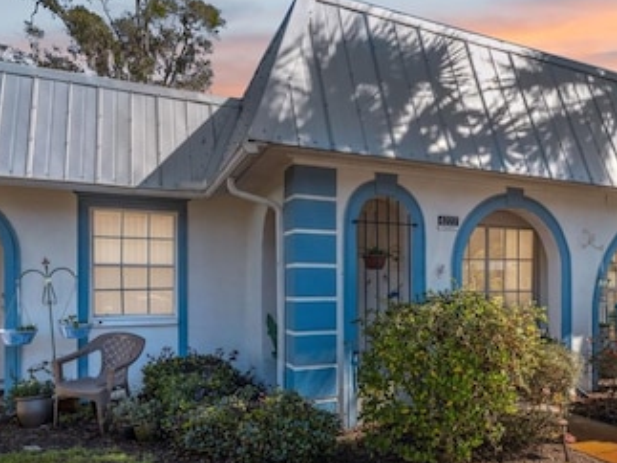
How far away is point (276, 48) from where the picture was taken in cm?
638

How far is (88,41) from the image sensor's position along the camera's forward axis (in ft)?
59.7

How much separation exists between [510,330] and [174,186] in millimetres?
4823

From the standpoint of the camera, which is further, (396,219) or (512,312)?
(396,219)

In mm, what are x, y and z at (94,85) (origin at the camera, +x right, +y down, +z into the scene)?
(-2803, -1912, 7958)

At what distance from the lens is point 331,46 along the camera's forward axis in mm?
6311

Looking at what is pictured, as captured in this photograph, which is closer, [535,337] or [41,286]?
[535,337]

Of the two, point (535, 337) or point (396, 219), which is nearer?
point (535, 337)

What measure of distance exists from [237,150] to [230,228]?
265 centimetres

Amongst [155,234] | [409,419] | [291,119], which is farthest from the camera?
[155,234]

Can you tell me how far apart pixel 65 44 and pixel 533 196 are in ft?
53.0

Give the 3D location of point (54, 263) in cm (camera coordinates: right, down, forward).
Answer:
(-319, 44, 740)

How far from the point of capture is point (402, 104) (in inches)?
245

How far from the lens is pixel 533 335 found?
14.8 ft

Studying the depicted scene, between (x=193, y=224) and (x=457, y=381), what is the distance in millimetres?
4923

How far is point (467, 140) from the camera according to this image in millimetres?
6259

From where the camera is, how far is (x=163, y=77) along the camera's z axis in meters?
19.3

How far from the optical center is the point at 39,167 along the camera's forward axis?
6.91m

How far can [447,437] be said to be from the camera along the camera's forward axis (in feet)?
13.7

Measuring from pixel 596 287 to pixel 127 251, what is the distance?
21.7ft

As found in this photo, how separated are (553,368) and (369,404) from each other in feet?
6.12

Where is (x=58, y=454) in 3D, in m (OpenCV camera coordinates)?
(-2.24, 2.04, 5.06)

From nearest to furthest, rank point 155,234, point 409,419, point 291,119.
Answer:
point 409,419
point 291,119
point 155,234
